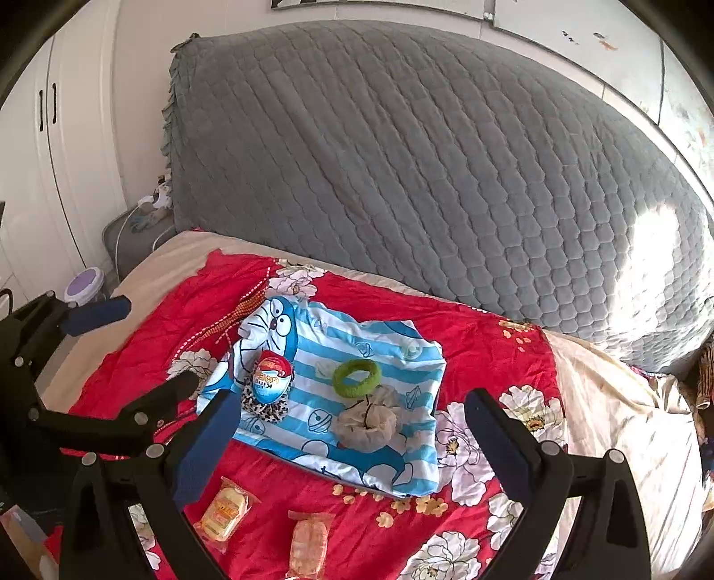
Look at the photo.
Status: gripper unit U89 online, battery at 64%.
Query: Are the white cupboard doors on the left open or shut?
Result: The white cupboard doors are shut.
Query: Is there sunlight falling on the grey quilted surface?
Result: Yes, a bright patch of sunlight falls on its right side.
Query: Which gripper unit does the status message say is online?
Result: The unit that is online is U89.
Query: For the log: distance between the orange snack seen at x=308, y=542 and the yellow snack seen at x=224, y=513? Answer in inches. Just the number.
Result: 4.2
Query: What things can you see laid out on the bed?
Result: There is a blue and white striped cloth, a green ring, a beige scrunchie, a leopard-print scrunchie, a red, white and blue egg-shaped item and two wrapped snacks, all on a red floral cover.
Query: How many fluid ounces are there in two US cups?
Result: There are 16 US fluid ounces in two US cups.
